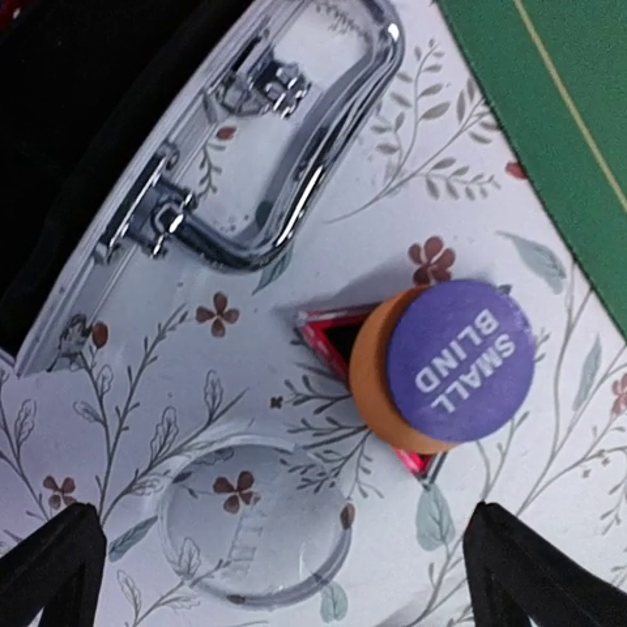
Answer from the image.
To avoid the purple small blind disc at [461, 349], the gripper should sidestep left.
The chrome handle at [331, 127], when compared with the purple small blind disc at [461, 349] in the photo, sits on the left.
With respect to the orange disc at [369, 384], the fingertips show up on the left side of the frame.
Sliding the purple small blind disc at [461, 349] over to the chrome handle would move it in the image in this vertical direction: up.
